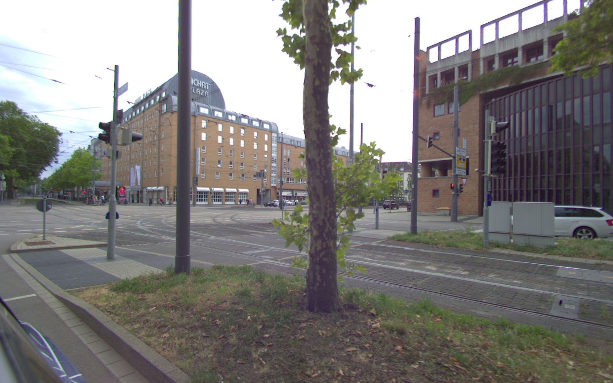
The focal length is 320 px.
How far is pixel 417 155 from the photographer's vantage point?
39588 mm

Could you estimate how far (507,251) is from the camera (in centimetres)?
1000

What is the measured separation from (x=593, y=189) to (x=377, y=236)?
21613 mm

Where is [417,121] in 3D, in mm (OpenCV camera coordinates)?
(14434, -8337, 39784)

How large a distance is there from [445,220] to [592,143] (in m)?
11.9

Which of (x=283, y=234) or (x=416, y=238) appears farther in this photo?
(x=283, y=234)

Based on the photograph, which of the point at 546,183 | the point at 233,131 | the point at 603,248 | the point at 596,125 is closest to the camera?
the point at 603,248

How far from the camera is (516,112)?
1164 inches

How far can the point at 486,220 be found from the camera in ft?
34.8

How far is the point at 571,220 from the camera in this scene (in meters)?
12.8

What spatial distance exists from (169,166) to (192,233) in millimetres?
57036

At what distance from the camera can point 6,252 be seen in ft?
26.8

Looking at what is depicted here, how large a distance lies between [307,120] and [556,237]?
1098 centimetres

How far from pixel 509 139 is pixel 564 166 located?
5.76 meters

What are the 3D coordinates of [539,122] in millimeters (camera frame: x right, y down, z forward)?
(20531, -5693, 27485)

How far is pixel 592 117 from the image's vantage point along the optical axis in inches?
951

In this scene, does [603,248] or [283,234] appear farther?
[283,234]

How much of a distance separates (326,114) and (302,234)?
11886 mm

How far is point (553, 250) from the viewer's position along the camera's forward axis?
9.92 m

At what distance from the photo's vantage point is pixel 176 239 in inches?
480

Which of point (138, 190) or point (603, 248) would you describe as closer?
point (603, 248)

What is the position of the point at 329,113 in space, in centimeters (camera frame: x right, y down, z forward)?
(29, -78, 330)

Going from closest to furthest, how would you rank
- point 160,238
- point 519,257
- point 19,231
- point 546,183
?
point 519,257
point 160,238
point 19,231
point 546,183
